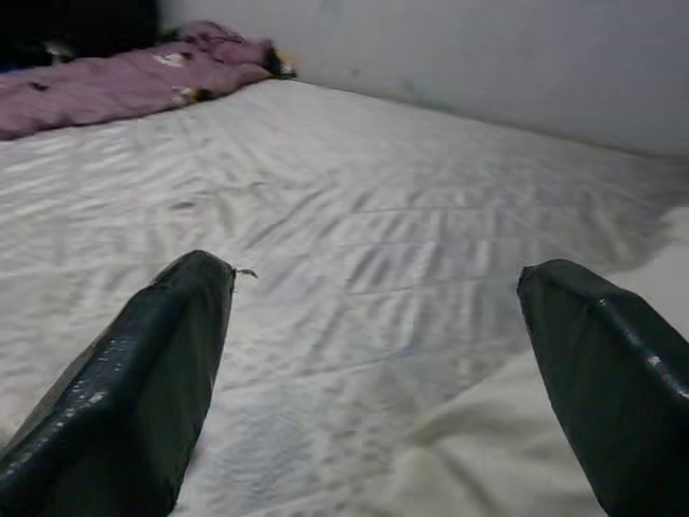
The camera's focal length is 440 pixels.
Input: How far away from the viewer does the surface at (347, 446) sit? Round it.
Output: 32 centimeters.
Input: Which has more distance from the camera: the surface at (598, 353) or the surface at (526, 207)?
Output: The surface at (526, 207).
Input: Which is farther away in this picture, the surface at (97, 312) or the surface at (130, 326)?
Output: The surface at (97, 312).
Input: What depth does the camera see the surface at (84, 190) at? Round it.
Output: 61 centimeters.
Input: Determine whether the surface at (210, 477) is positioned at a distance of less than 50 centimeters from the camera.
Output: Yes.
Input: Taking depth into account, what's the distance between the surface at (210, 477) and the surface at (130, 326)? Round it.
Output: 27 centimeters.
